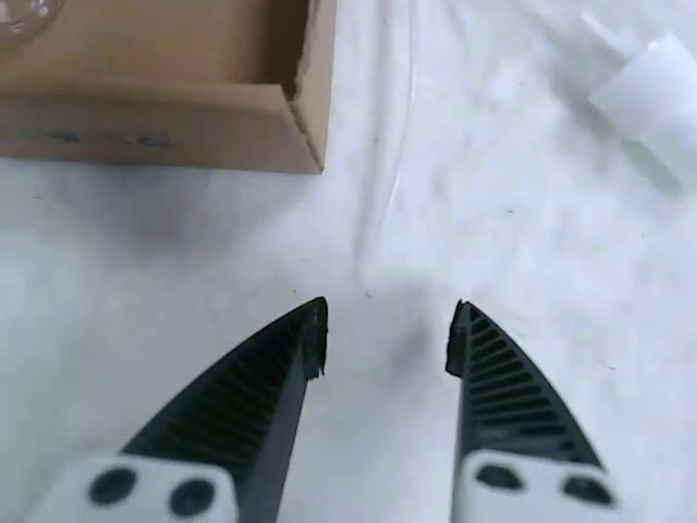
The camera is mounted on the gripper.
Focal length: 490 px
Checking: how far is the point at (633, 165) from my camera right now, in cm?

Approx. 17.0 centimetres.

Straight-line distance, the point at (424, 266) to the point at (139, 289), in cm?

Approx. 10.0 centimetres.

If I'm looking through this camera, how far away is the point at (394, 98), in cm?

Approx. 17.6 centimetres.

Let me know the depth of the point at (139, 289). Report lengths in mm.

Approx. 173 millimetres.

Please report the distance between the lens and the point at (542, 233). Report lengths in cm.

Approx. 16.9 centimetres.

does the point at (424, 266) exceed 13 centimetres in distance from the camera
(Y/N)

Y.

